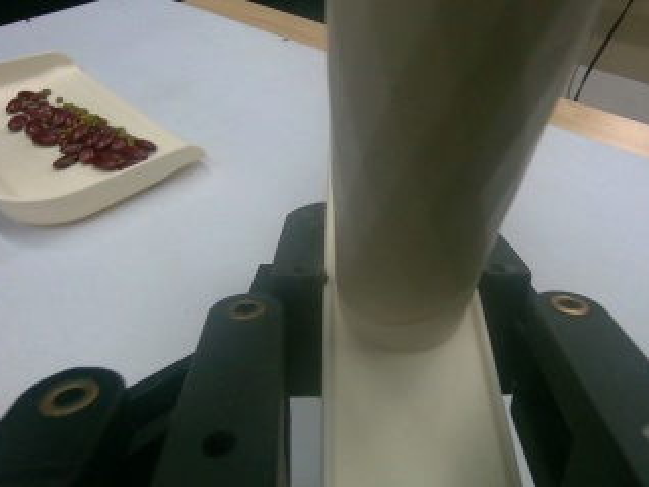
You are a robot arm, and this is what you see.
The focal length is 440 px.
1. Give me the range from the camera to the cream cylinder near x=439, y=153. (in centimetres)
5.2
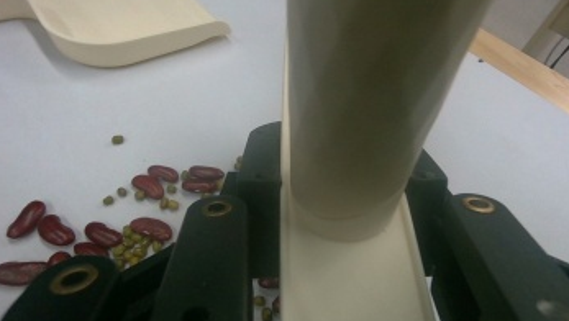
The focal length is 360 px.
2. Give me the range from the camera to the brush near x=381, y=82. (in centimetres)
5.1
